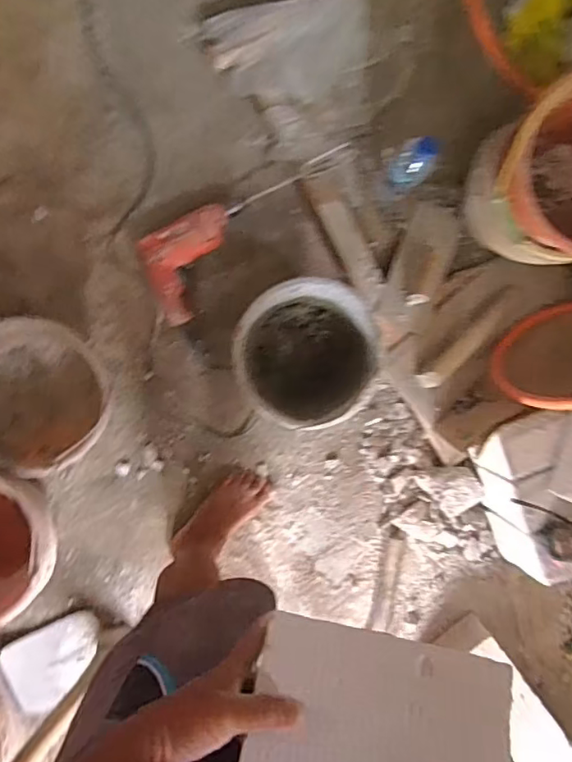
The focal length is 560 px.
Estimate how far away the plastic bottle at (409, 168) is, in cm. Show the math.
Edges: (379, 190), (439, 143)
Real span ≈ 13.9 cm
Span in the image = √((439 - 379)² + (190 - 143)²) = 76 px
Depth = focal length × real span / span in the image = 560 × 13.9 / 76 = 102.4 cm
